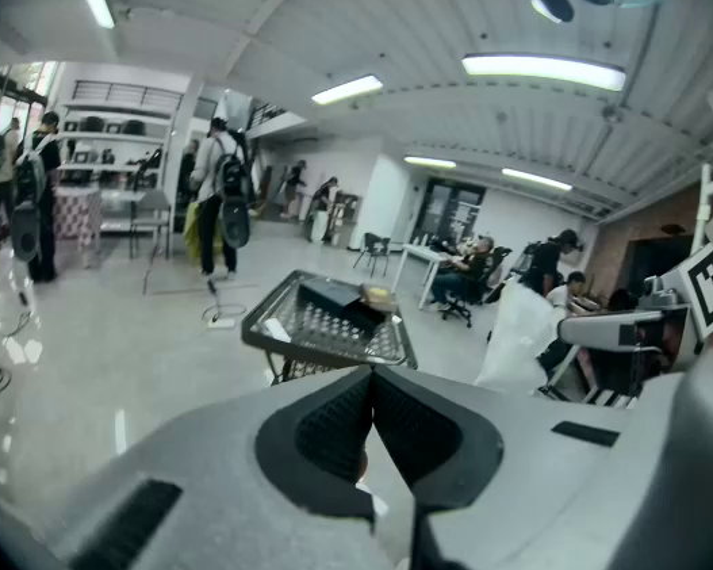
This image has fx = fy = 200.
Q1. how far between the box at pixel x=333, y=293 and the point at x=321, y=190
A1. Around 4.348 metres.

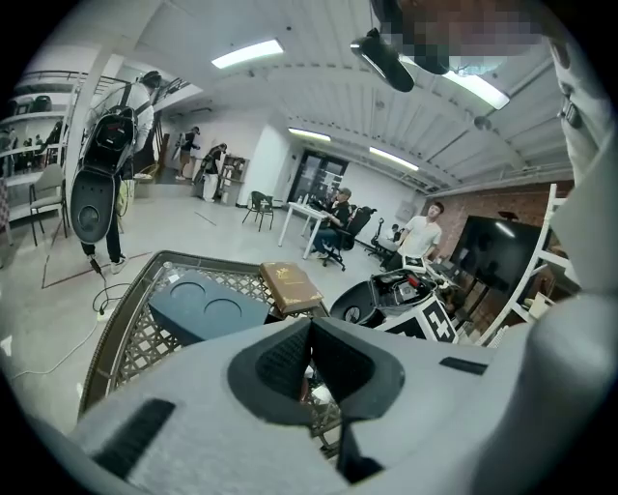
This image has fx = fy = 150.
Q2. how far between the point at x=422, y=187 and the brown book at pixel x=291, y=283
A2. Around 5.355 metres.

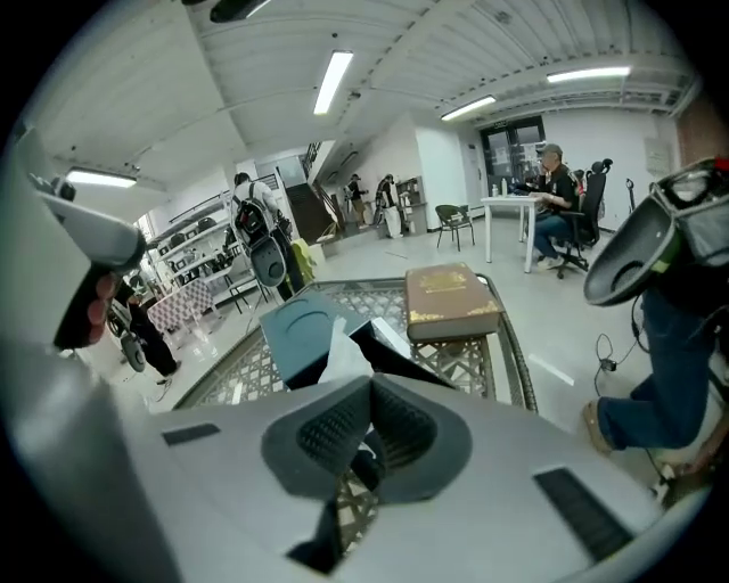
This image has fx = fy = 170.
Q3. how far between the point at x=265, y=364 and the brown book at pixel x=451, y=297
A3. Around 0.405 metres.

